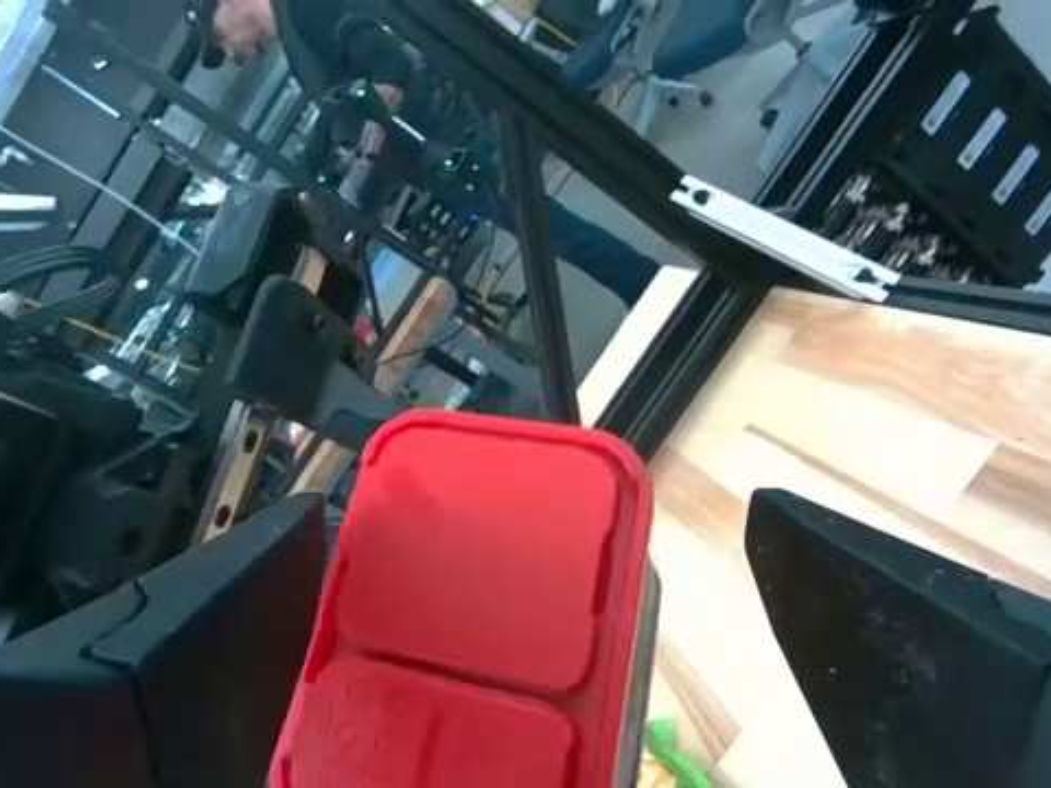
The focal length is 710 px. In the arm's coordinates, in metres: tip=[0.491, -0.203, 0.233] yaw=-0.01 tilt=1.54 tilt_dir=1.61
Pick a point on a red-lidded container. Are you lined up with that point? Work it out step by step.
Red-lidded container: at (463, 690)
Spot straight below the gripper: (549, 524)
Offset right in the picture: about -0.020 m
Offset up in the picture: about -0.019 m
Picture right, in the arm's axes = (cos(yaw), sin(yaw)) = (cos(-0.01), sin(-0.01)) = (1.000, -0.010)
Picture up, in the arm's axes = (-sin(yaw), cos(yaw)) = (0.010, 1.000)
Move = offset right * picture right + offset up * picture up = -0.020 * (1.000, -0.010) + (-0.019) * (0.010, 1.000) = (-0.020, -0.019) m
New position = tip + move = (0.491, -0.203) + (-0.020, -0.019) = (0.471, -0.222) m
Length of the move = sqrt((-0.020)^2 + (-0.019)^2) = 0.028 m
Lined up (within 0.02 m)? 0.028 >= 0.02, so no
